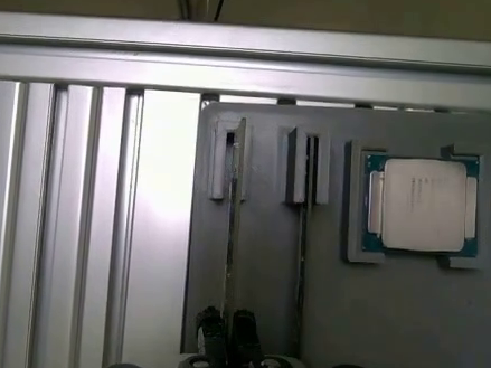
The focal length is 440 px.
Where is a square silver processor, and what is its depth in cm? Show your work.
Location: (421, 199)
Opposite edges: (368, 202), (475, 207)
Span in pixels = sqrt((475 - 368)^2 + (207 - 202)^2) = 107 px
Real span: about 4.9 cm
Distance = focal length * real span / span in pixels = 440 * 4.9 / 107 = 20.1 cm
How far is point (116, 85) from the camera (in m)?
0.23
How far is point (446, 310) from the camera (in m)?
0.21
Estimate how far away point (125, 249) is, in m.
0.23
